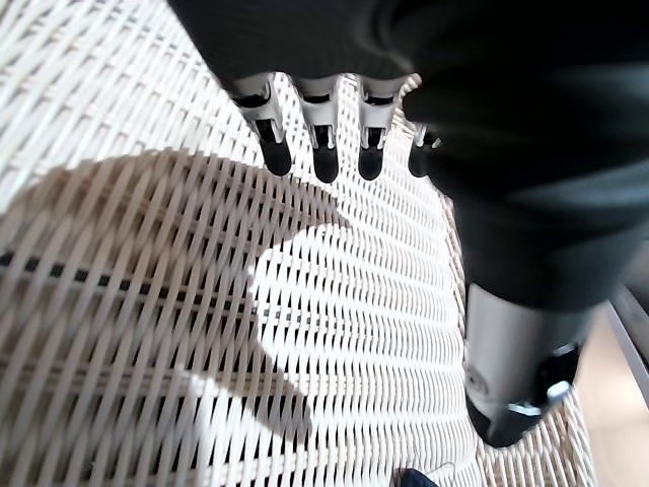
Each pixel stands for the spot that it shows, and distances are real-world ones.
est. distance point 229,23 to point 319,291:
111 mm.
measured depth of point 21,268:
82 mm.
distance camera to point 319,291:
155 mm.
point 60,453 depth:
77 mm.
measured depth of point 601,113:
42 mm.
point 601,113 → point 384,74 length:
50 mm.
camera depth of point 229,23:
64 mm.
